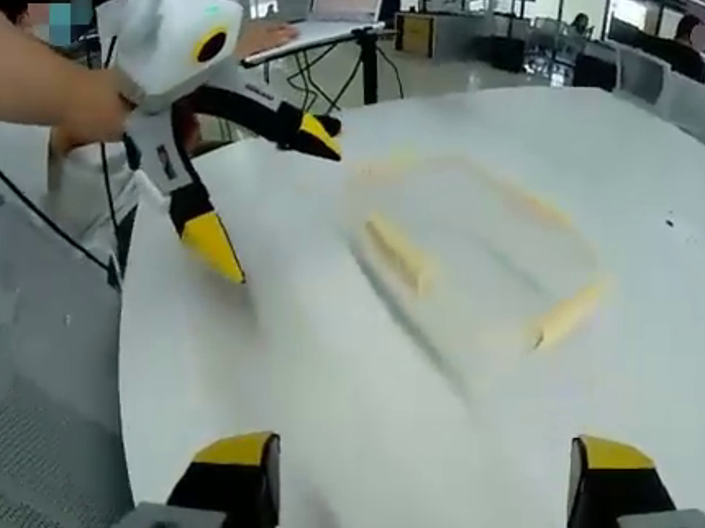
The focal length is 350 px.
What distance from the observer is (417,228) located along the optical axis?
1.042ft

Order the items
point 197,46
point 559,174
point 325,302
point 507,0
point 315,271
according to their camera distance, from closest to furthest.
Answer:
point 197,46 < point 325,302 < point 315,271 < point 559,174 < point 507,0

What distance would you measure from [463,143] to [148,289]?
1.420ft

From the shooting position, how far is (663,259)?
25.1cm

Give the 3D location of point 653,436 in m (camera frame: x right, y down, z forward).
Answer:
(0.192, 0.117, 0.141)

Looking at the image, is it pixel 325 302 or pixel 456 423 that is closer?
pixel 456 423

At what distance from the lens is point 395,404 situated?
19.9cm

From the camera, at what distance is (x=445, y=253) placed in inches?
11.43

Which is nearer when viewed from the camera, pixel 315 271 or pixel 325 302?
pixel 325 302

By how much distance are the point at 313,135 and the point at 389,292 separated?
5.60 inches

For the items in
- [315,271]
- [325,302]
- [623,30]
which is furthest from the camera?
[623,30]

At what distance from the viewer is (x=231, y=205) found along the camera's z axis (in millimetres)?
387

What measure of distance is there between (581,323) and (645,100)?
81.49 inches

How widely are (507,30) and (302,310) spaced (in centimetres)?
536.9

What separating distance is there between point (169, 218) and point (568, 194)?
1.595 feet

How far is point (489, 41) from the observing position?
13.140 ft

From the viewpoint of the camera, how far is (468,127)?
0.50m

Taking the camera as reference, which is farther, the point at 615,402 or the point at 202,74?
the point at 202,74

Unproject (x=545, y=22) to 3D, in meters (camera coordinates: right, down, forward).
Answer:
(2.551, -3.568, 3.497)

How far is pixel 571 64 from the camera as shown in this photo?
355.2 centimetres

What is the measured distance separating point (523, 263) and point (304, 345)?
19.3cm

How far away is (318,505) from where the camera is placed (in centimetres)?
15.8

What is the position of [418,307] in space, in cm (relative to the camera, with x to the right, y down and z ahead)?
(4.9, 3.2, 25.1)
